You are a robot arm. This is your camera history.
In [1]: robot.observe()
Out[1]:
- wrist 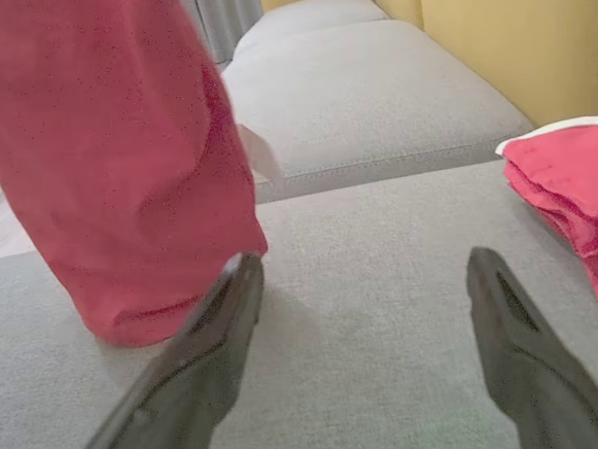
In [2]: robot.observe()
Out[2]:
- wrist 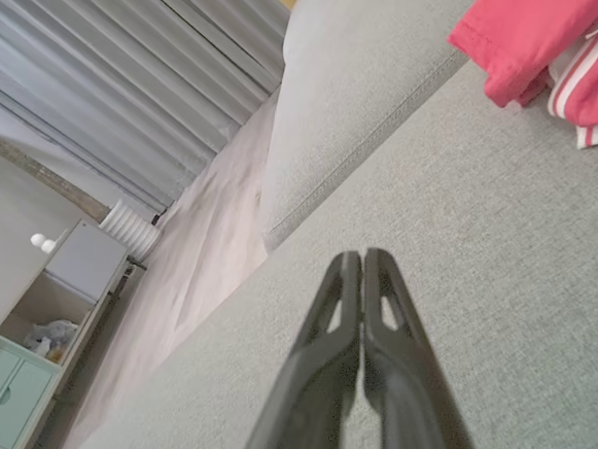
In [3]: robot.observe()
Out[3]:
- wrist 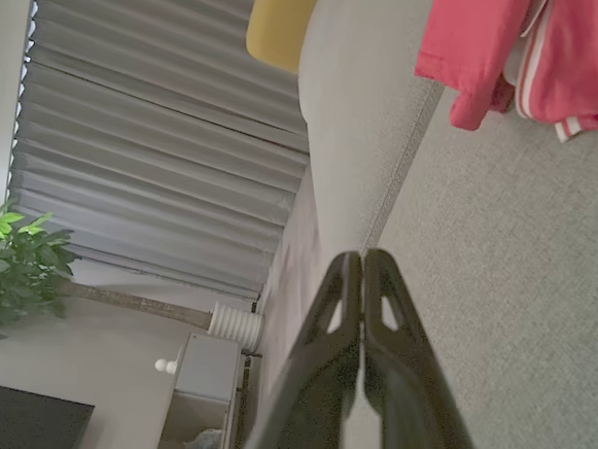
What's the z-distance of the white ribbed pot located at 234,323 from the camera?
354.2 centimeters

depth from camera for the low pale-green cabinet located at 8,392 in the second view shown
218.1 centimeters

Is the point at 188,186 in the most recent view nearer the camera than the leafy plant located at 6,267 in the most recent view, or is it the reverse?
the leafy plant located at 6,267 in the most recent view

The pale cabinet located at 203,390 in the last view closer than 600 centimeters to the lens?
yes

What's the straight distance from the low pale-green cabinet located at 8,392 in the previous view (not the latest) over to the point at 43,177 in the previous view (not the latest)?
161.2 centimeters

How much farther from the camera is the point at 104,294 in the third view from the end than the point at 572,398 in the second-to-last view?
12.5 centimeters

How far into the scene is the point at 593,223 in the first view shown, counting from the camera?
24.0 centimeters

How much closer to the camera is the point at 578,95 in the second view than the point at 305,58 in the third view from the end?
83.8 centimeters

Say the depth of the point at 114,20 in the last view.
346.7 centimeters

